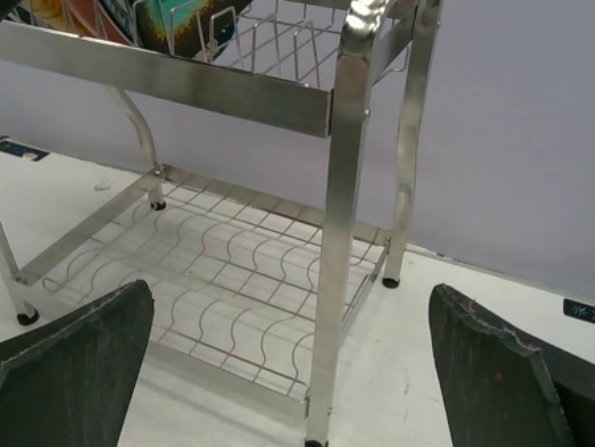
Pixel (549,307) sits 674 millimetres from the camera.
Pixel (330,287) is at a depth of 380 millimetres.
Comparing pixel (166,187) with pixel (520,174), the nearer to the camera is pixel (520,174).
